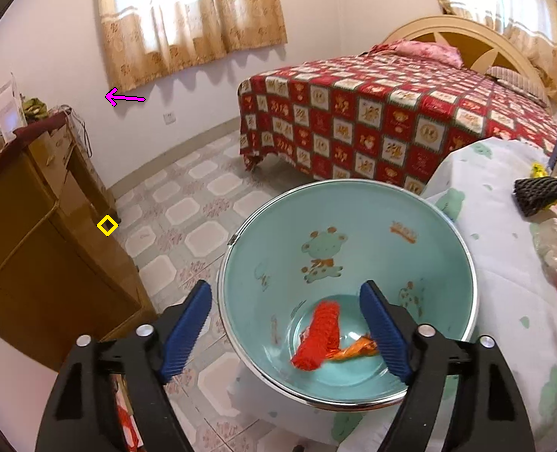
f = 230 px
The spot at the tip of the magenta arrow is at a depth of 108.0 centimeters.
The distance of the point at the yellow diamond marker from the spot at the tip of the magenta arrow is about 87.7 centimeters.
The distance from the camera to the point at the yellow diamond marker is 122.3 centimeters.
